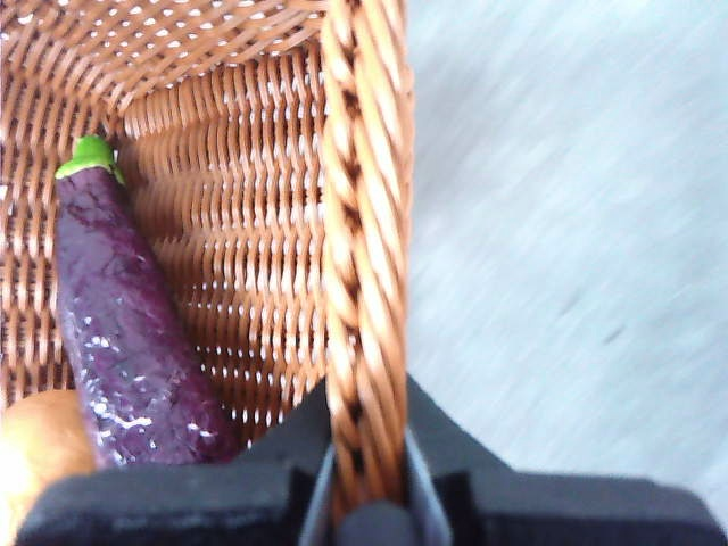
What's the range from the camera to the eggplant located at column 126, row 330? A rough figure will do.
19 cm
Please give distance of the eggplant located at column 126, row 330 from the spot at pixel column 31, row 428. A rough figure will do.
5 cm
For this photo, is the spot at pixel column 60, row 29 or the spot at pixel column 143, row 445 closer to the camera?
the spot at pixel column 143, row 445
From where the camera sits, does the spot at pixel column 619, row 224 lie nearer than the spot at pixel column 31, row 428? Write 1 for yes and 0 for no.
0
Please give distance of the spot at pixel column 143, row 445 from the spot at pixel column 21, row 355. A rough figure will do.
8 cm
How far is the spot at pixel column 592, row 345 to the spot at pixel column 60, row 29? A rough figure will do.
27 cm
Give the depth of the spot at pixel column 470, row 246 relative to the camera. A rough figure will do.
28 cm
